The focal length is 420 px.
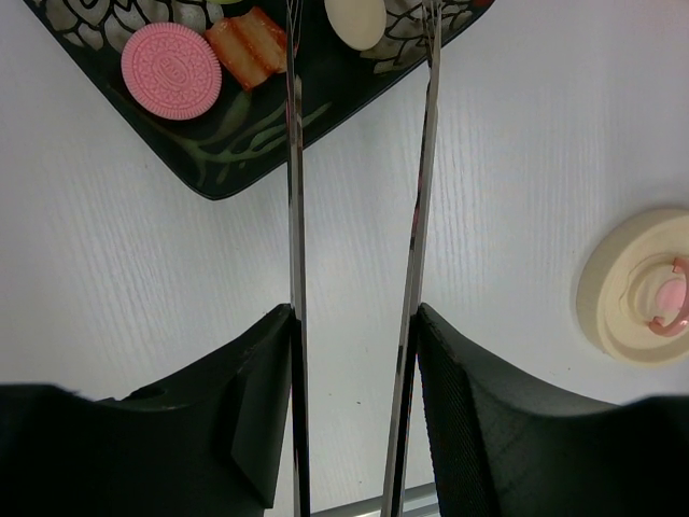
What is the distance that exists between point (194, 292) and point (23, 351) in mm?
106

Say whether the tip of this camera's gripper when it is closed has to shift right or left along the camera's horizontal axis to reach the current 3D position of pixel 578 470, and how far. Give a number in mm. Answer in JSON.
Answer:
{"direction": "right", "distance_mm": 25}

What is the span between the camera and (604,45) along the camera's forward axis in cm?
24.9

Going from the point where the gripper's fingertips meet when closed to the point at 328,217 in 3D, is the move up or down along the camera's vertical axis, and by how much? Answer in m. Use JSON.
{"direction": "up", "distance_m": 0.044}

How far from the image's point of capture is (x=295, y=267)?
0.834ft

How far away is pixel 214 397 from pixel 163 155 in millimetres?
164

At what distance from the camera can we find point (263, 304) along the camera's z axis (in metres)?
0.262

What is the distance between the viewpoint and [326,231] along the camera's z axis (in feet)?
0.835

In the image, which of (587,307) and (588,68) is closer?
(588,68)

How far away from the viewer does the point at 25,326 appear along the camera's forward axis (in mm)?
242

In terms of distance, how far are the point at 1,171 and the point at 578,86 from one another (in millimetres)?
328

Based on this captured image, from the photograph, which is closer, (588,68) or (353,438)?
(588,68)

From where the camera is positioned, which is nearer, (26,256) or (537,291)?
(26,256)

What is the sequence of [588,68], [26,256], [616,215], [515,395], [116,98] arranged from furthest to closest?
[616,215]
[588,68]
[26,256]
[116,98]
[515,395]

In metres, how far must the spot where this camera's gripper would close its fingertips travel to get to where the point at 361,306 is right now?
0.125

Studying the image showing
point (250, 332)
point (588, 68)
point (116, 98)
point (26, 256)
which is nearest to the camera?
point (250, 332)

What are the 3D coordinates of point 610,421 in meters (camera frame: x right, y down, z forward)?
(0.026, 0.016, 0.041)

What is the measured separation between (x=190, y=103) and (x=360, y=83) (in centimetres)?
8.4

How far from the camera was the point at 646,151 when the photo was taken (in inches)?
10.80

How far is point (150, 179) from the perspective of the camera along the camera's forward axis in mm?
229

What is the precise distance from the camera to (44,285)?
23.7 cm

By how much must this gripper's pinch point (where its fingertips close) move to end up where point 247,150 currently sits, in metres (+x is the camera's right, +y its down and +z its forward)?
(-0.053, -0.074, 0.064)

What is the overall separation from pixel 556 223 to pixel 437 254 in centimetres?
8.4

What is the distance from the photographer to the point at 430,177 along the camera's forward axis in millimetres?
251

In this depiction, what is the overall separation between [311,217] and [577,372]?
23.8 centimetres

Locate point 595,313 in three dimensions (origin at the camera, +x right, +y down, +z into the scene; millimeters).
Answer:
(170, 38, 288)

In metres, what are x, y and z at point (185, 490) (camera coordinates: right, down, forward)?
(-0.024, 0.034, 0.062)
